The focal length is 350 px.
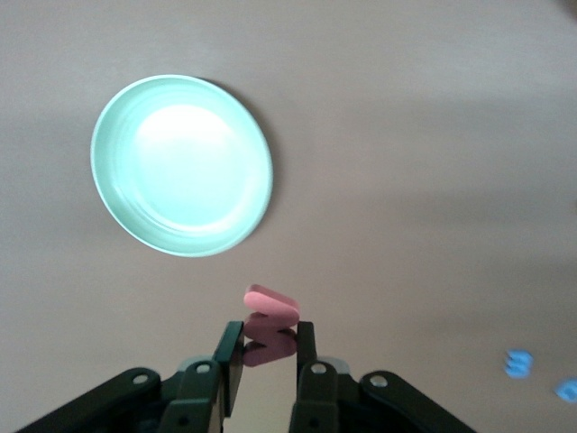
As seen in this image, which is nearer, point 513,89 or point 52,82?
point 513,89

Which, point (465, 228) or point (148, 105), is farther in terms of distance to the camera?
point (465, 228)

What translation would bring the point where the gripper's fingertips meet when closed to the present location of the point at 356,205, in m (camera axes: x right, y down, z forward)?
(0.086, -0.080, 0.242)

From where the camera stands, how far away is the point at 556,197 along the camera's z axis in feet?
1.27

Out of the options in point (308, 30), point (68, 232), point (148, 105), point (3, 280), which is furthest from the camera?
point (3, 280)

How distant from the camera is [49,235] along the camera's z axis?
1.461 feet

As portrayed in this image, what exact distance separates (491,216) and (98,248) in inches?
19.03

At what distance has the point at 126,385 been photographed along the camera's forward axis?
0.344 feet

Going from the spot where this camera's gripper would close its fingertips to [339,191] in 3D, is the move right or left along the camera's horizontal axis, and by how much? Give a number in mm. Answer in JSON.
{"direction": "right", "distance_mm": 66}

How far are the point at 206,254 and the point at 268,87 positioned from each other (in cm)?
19.9

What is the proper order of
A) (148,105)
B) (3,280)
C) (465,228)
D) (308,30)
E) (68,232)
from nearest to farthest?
(308,30), (148,105), (465,228), (68,232), (3,280)

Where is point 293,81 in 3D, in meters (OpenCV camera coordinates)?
(0.002, -0.145, 0.365)

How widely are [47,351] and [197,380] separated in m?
0.54

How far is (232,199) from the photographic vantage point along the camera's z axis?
0.41 metres

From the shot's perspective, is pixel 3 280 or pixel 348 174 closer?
pixel 348 174

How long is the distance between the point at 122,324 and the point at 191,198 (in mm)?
221

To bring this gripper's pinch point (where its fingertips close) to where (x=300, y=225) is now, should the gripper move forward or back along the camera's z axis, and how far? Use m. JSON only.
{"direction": "forward", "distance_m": 0.254}

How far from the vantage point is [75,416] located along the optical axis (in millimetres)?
92

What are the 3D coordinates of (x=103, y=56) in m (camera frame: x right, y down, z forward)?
(-0.200, -0.175, 0.369)

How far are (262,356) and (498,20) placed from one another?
1.238 ft

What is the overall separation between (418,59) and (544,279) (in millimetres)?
304

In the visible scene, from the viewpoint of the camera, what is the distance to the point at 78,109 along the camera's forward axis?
389mm

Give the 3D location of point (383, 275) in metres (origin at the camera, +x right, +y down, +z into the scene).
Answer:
(0.115, 0.069, 0.434)

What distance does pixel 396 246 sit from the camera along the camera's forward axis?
1.379 feet

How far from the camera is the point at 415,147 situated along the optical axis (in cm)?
38.0

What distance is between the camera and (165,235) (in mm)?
420

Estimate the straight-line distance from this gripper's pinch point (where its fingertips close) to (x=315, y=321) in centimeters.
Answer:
31.0
